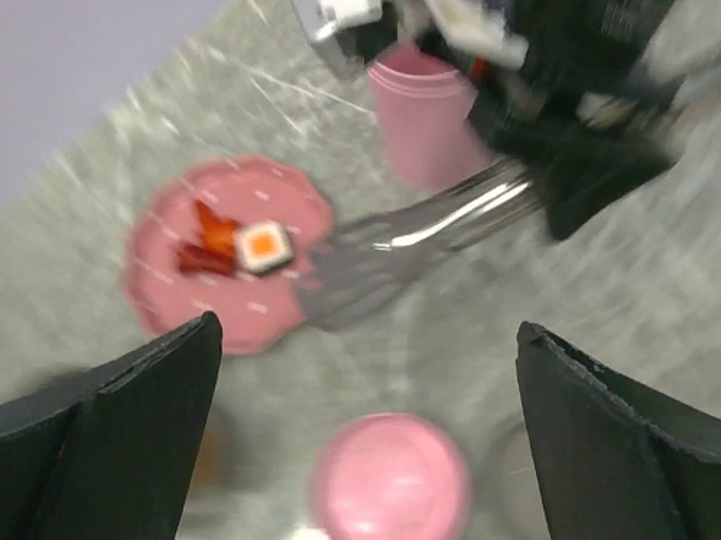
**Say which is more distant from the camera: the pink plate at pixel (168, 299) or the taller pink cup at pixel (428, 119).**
pink plate

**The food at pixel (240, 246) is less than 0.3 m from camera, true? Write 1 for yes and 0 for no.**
0

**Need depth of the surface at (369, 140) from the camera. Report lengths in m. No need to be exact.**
0.56

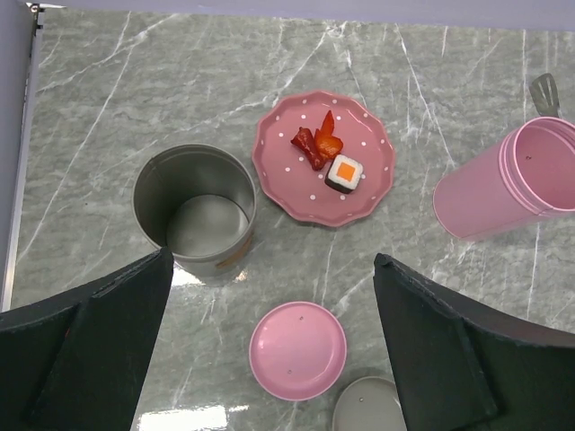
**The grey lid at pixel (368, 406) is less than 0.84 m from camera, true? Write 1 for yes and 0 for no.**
1

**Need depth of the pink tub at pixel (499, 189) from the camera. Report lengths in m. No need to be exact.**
0.38

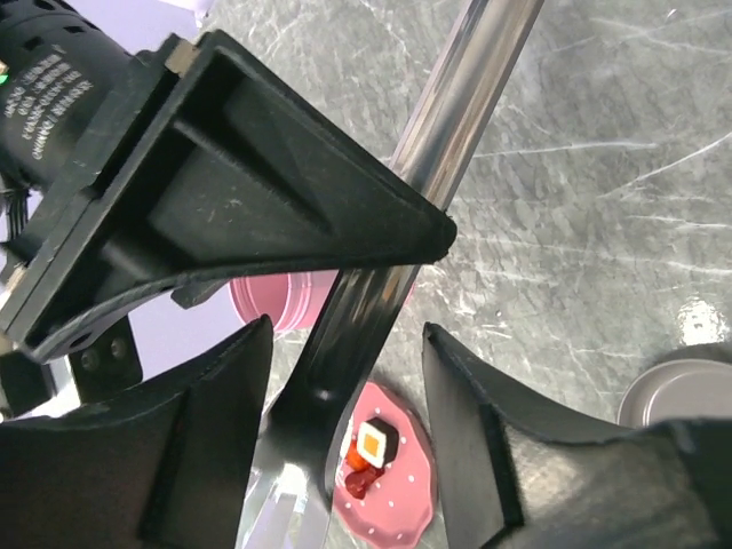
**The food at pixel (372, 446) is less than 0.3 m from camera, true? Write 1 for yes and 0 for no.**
0

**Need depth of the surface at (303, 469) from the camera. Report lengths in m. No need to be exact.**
0.13

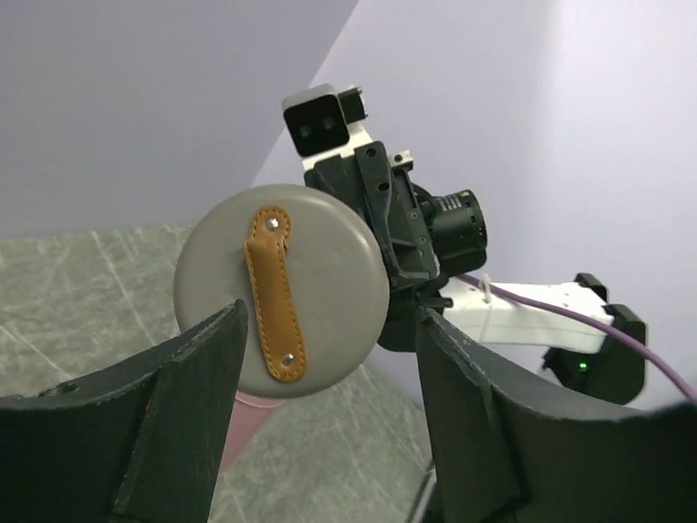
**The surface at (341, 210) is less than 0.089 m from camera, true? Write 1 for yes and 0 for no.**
0

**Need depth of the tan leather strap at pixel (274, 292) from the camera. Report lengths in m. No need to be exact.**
0.19

